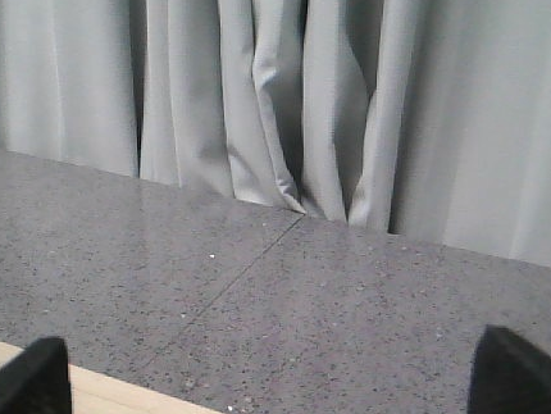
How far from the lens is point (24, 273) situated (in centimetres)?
48.5

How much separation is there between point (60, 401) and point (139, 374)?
28.3 cm

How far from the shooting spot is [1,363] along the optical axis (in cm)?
35.0

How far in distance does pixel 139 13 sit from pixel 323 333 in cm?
41.1

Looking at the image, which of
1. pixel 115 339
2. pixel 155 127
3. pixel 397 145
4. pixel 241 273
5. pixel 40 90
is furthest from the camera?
pixel 40 90

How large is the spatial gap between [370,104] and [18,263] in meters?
0.34

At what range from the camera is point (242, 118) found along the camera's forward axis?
0.62 meters

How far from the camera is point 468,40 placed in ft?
1.87

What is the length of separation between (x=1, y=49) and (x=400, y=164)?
1.576 ft

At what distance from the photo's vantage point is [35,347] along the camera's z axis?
0.348 ft

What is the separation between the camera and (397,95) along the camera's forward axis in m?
0.56

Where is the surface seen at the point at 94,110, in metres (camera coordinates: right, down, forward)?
(-0.201, -0.107, 0.699)

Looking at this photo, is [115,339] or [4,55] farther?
[4,55]

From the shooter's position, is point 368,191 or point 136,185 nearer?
point 368,191

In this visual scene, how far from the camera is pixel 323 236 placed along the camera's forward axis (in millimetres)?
591

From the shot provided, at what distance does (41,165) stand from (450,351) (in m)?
0.51

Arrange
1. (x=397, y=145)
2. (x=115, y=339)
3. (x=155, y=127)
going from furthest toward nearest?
(x=155, y=127)
(x=397, y=145)
(x=115, y=339)

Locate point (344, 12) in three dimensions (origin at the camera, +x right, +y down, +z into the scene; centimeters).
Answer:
(5.9, -16.9, 54.4)

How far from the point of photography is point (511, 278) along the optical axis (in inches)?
21.07

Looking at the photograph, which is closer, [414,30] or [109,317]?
[109,317]

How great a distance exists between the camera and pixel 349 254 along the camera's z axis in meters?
0.56

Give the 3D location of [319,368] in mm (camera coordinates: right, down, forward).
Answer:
(28, 102, 397)

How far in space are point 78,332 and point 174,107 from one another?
298 millimetres
